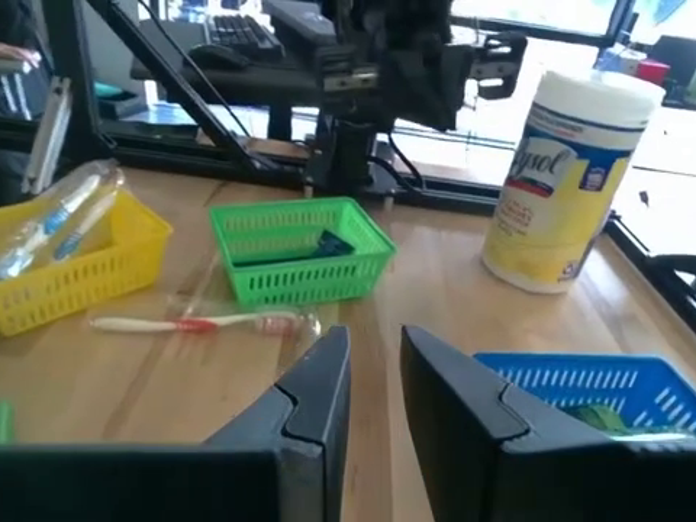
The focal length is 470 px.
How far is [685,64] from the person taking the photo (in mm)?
1972

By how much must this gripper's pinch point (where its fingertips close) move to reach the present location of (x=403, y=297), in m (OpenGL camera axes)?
(0.046, -0.017, -0.348)

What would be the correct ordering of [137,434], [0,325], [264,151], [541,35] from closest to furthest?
1. [137,434]
2. [0,325]
3. [264,151]
4. [541,35]

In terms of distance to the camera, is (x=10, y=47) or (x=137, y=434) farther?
(x=10, y=47)

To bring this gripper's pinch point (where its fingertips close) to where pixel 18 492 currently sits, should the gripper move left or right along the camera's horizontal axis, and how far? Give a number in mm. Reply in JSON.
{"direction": "left", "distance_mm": 32}

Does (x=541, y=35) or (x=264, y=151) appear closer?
(x=264, y=151)

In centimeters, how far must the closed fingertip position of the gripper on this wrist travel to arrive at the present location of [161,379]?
27.2

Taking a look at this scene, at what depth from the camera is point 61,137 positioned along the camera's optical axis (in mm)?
559

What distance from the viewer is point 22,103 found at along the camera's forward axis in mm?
1448

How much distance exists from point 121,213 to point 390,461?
0.33 meters

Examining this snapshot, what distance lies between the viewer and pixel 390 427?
325mm

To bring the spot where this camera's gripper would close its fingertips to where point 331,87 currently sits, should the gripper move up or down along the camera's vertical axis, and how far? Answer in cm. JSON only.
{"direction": "up", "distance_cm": 16.6}

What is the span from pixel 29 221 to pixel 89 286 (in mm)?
72

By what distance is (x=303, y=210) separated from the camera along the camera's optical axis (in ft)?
1.59

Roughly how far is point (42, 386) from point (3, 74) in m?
1.42

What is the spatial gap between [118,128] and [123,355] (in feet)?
1.50

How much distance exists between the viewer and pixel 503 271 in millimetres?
499

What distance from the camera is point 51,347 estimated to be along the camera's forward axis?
0.34 meters

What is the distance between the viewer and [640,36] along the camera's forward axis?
3.12 metres

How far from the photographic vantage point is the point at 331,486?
6.7cm

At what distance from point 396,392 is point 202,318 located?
0.17 m

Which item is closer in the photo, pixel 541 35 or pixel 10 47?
pixel 10 47

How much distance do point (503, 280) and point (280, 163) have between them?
13.66 inches

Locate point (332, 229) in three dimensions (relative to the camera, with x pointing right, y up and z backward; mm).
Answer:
(-16, 33, -500)

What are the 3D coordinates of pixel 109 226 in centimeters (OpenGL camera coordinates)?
(-22.7, 3.2, -43.9)

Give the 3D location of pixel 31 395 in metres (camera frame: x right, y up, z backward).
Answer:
(-0.211, -0.089, -0.304)

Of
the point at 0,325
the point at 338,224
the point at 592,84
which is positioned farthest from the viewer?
the point at 338,224
